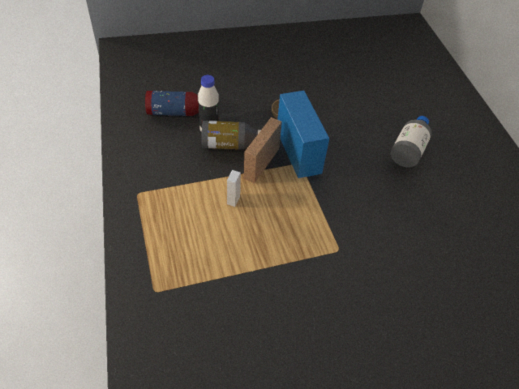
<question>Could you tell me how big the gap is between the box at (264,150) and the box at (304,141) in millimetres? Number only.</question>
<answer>14</answer>
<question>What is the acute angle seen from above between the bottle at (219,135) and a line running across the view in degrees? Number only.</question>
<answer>0</answer>
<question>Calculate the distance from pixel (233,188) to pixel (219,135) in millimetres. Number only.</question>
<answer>170</answer>
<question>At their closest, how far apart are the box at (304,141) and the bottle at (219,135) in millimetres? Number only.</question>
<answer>46</answer>
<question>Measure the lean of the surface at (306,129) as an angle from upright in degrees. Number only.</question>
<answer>90</answer>
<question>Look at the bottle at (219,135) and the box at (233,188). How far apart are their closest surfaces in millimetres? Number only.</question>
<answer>123</answer>
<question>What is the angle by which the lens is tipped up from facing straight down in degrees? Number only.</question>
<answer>39</answer>
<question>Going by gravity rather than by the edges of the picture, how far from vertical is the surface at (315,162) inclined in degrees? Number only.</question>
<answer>0</answer>
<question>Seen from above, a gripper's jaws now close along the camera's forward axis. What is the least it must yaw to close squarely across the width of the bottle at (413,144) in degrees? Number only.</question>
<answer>61</answer>
